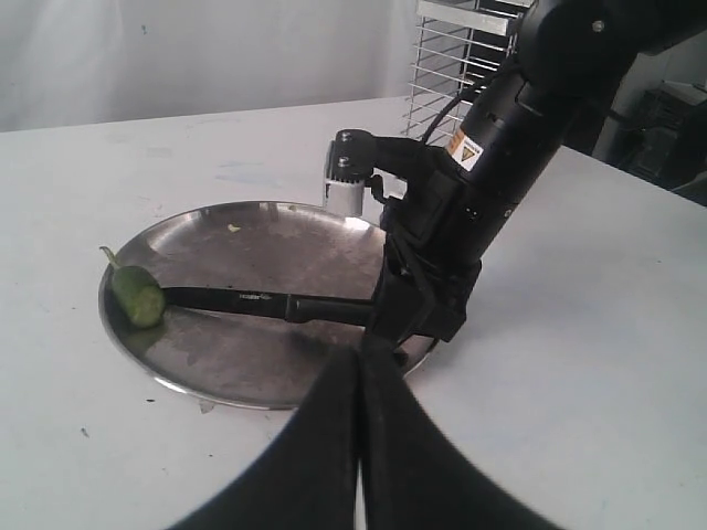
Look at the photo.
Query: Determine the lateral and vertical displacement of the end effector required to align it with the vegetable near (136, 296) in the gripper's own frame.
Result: Shift 0.154 metres to the left and 0.102 metres down.
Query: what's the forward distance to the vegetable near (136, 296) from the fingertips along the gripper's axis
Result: Around 0.250 metres forward.
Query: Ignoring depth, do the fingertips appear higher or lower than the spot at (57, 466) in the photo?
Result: The fingertips are higher in the photo.
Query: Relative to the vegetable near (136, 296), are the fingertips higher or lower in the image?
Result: In the image, the fingertips appear lower than the vegetable near (136, 296).
